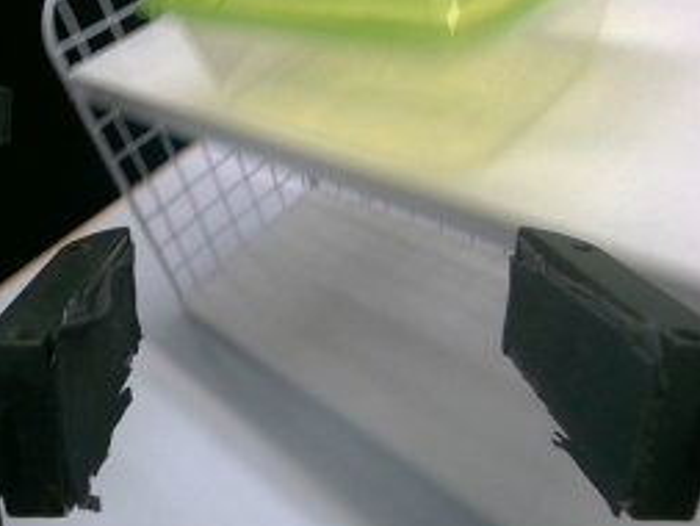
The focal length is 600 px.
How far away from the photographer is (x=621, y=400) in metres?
0.076

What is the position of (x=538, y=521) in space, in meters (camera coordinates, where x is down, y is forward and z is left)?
(0.122, 0.305, -0.088)

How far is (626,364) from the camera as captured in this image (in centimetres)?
7.4

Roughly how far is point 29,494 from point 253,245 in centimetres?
42.0

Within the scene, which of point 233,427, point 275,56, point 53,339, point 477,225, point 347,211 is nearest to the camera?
point 53,339

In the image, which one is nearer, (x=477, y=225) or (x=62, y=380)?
(x=62, y=380)

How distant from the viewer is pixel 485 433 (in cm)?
34.1

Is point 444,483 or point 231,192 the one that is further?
point 231,192

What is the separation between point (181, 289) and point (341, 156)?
302mm

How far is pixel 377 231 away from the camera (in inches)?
18.48

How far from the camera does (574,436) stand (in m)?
0.087

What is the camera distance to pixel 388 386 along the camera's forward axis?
0.373 meters

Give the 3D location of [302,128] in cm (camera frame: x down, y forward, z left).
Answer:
(-5.0, 22.3, 1.8)

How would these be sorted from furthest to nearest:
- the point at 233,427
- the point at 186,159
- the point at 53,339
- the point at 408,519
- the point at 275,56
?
1. the point at 186,159
2. the point at 233,427
3. the point at 408,519
4. the point at 275,56
5. the point at 53,339

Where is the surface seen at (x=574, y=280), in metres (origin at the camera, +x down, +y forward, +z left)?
(0.002, 0.087, -0.030)

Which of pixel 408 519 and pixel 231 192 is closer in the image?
pixel 408 519

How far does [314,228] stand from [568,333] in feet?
1.332

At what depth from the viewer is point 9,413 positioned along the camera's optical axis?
0.225 ft

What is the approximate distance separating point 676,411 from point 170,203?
53.2 cm

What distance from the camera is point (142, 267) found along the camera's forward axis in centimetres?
50.5

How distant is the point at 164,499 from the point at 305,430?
93 mm

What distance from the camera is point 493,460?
330mm

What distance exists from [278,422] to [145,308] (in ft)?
0.535
